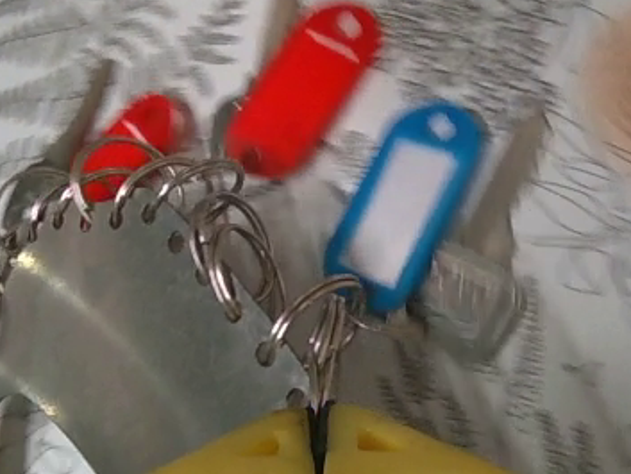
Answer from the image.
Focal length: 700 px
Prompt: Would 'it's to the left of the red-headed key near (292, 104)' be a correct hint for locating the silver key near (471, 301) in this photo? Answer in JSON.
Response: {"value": "no"}

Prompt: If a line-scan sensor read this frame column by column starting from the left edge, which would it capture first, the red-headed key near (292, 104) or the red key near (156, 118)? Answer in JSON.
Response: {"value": "the red key"}

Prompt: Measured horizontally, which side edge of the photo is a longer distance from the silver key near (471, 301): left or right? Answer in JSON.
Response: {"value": "left"}

